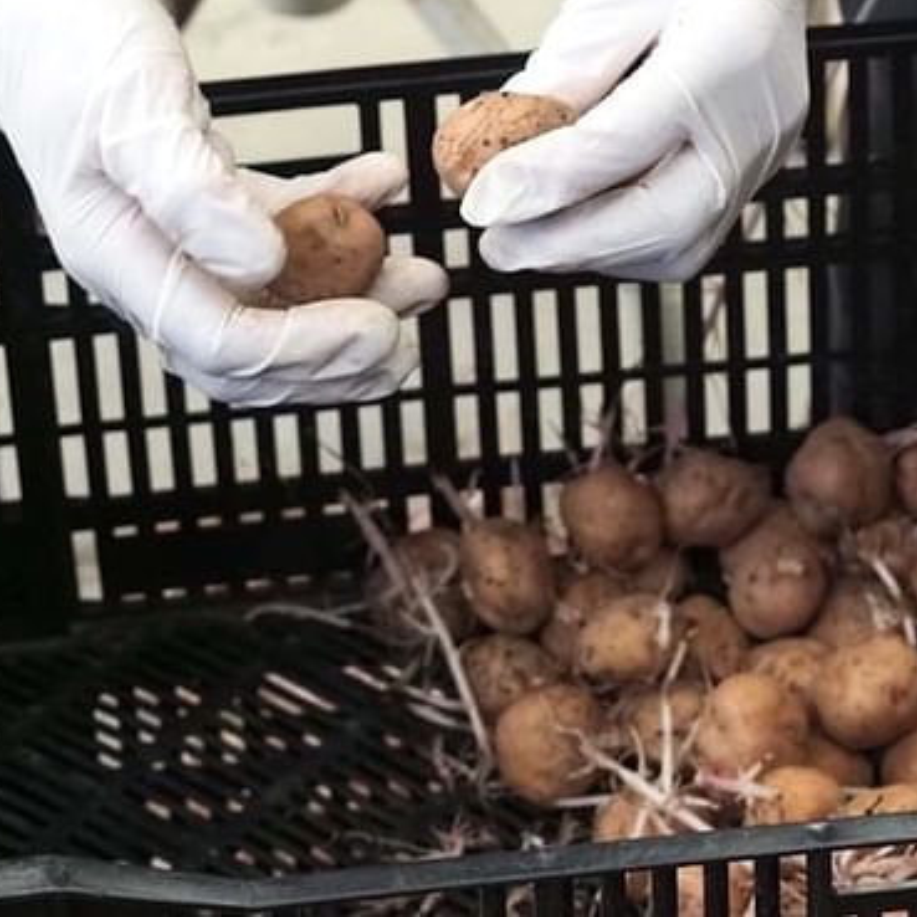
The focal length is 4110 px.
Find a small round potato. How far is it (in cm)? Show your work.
Location: (490, 132)
Endpoints: (433, 162), (555, 100)
Size in the image = sqrt((555 - 433)^2 + (162 - 100)^2) = 137 px
True size: about 4.4 cm
Depth = focal length * true size / size in the image = 4110 * 4.4 / 137 = 132.0 cm
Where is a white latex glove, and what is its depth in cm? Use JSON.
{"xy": [697, 73], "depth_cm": 134.5}
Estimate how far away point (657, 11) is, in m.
1.386
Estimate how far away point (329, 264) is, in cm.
133.3
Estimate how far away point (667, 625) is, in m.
1.505
